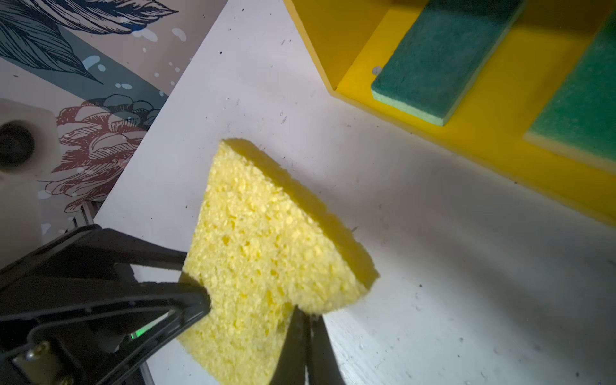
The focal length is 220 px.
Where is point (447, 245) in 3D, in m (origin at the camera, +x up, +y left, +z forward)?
(-0.042, -0.113, 0.174)

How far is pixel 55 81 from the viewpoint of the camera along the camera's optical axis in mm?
356

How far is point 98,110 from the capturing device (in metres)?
0.409

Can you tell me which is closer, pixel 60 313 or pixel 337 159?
pixel 60 313

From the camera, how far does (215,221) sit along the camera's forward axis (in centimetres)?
10.8

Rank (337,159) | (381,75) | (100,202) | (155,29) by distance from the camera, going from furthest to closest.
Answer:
(100,202), (155,29), (337,159), (381,75)

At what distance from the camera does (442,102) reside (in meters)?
0.173

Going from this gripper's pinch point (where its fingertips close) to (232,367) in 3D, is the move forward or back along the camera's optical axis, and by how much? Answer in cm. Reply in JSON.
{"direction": "forward", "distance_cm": 1.8}

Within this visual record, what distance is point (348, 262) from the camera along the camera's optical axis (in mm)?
72

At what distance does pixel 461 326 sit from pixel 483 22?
222 mm

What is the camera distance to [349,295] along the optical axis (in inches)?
2.82

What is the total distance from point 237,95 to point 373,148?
0.230 meters

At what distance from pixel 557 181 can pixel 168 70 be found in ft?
1.978

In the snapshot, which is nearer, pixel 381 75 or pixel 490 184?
pixel 490 184

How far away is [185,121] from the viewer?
377 mm

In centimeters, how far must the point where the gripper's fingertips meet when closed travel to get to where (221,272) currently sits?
4.7

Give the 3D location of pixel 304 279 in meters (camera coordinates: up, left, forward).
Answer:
(-0.031, 0.000, 0.081)

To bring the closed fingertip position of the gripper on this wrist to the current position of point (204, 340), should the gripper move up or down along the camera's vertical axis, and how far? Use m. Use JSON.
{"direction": "down", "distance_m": 0.028}

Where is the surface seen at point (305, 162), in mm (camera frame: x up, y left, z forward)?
(30, 1, 250)

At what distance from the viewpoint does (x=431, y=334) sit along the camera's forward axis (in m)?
0.164

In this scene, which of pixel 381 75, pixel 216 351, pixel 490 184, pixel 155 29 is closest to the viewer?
pixel 216 351

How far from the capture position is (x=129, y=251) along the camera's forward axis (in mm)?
129

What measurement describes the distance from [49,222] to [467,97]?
0.716m

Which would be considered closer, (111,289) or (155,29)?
(111,289)

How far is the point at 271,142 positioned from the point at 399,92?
0.517ft

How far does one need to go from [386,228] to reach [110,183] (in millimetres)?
583

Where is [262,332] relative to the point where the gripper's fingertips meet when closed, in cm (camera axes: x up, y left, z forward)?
(-1.0, 2.0, 0.3)
